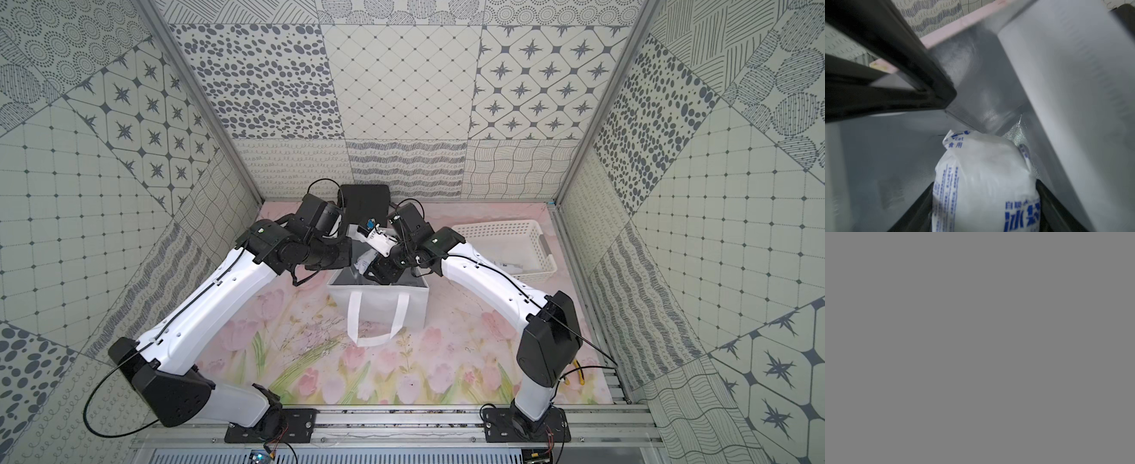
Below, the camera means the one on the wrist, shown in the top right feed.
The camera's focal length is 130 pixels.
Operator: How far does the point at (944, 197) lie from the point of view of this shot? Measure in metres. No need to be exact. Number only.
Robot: 0.07
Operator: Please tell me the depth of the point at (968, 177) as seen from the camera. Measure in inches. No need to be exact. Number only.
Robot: 3
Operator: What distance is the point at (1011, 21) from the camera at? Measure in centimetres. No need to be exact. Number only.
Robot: 8
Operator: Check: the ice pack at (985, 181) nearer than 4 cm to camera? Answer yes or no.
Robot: no
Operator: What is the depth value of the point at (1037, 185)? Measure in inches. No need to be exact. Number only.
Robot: 3
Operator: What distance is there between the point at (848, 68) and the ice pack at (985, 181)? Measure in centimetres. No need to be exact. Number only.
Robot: 9
